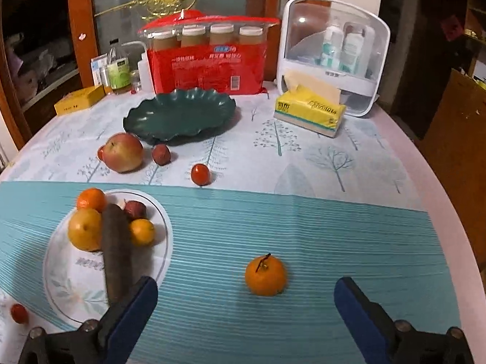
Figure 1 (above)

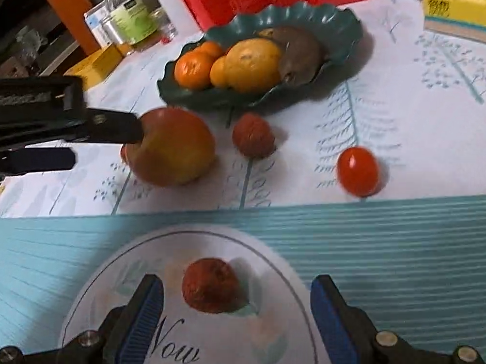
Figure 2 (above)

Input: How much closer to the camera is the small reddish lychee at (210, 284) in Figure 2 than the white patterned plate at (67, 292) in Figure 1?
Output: 45 millimetres.
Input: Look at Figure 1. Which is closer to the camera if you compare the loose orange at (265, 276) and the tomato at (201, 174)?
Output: The loose orange.
